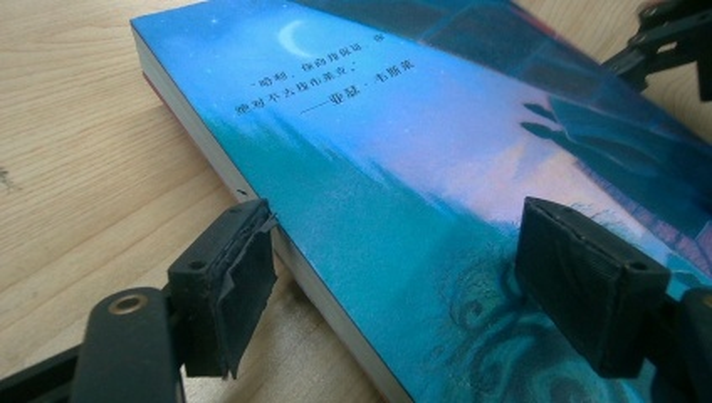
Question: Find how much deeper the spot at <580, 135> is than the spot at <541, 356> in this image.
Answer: The distance from the camera to the spot at <580, 135> minus the distance to the spot at <541, 356> comes out to 6 centimeters.

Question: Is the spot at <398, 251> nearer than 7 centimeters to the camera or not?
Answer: nope

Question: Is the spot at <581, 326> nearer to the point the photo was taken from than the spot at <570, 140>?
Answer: yep

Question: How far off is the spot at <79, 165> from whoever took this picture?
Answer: The estimated depth of the spot at <79, 165> from the camera is 13 centimeters.

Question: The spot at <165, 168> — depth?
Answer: From where the picture was taken, the spot at <165, 168> is about 14 centimeters away.

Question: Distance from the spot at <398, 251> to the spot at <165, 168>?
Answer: Between the spot at <165, 168> and the spot at <398, 251>, the distance is 10 centimeters.

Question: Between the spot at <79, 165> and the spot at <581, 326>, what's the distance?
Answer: A string stretched from the spot at <79, 165> to the spot at <581, 326> would measure 16 centimeters.

